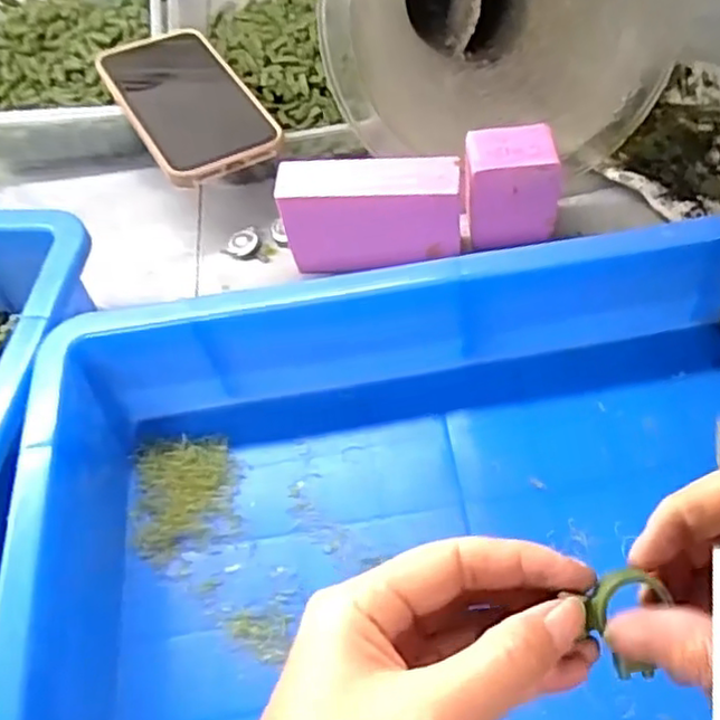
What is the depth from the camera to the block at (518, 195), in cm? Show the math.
Edges: (512, 127), (512, 246)
Real size across the line of sight ≈ 7.6 cm
Size in the image = 246 - 127 = 119 px
Focal length ≈ 730 px
Distance = focal length · real size / size in the image = 730 · 7.6 / 119 = 46.6 cm
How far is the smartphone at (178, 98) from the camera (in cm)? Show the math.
Edges: (146, 39), (236, 172)
Real size across the line of sight ≈ 10.9 cm
Size in the image = √((236 - 146)² + (172 - 39)²) = 161 px
Distance = focal length · real size / size in the image = 730 · 10.9 / 161 = 49.4 cm
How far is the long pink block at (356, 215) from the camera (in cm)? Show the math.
Edges: (278, 213), (462, 208)
Real size across the line of sight ≈ 11.5 cm
Size in the image = √((462 - 278)² + (213 - 208)²) = 184 px
Distance = focal length · real size / size in the image = 730 · 11.5 / 184 = 45.6 cm
